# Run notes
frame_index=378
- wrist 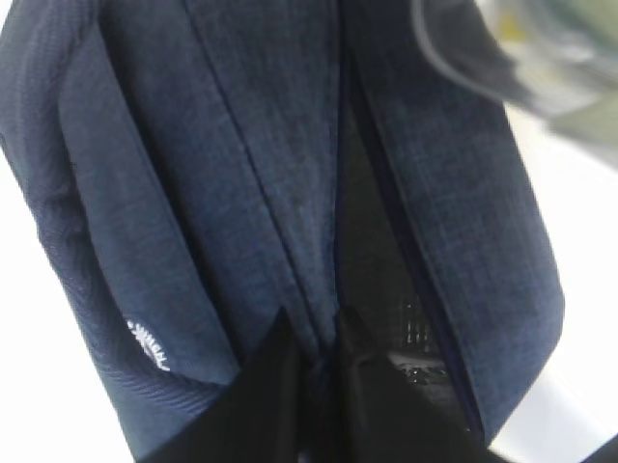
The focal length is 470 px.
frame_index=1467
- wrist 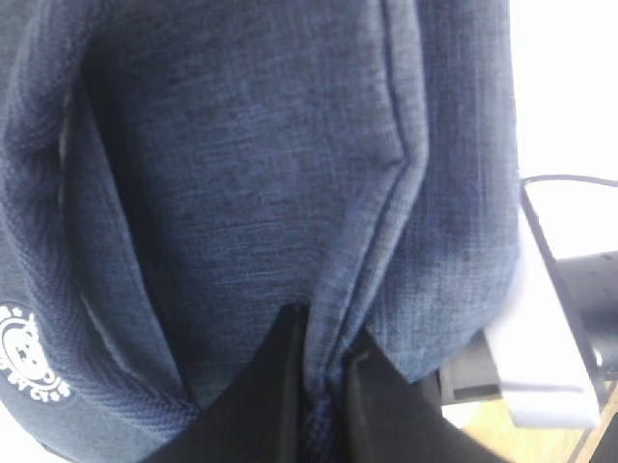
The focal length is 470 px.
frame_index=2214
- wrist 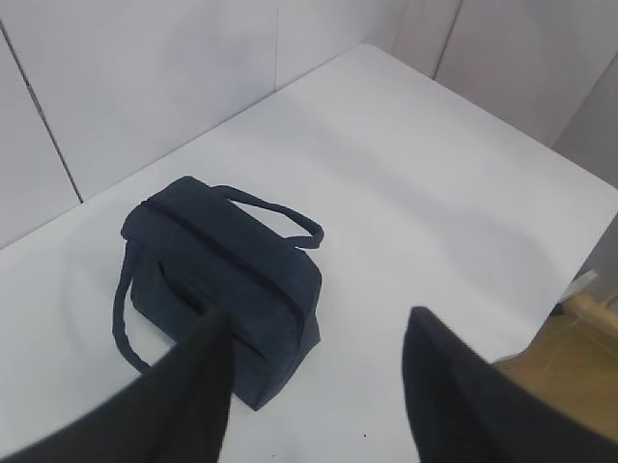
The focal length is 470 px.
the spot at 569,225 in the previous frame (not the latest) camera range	48cm
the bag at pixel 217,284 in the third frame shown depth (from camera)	46cm
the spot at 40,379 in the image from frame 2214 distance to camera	55cm
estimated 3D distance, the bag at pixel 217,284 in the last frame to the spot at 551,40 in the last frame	99cm
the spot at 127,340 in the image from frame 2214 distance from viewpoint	58cm
